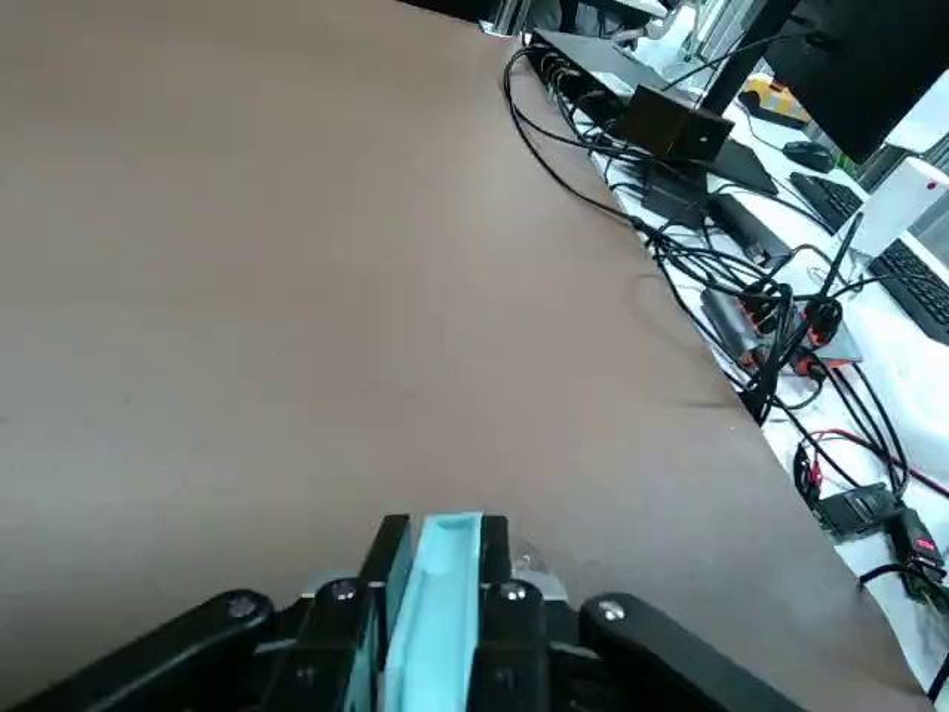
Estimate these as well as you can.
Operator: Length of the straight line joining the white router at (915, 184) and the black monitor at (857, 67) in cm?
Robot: Around 21 cm.
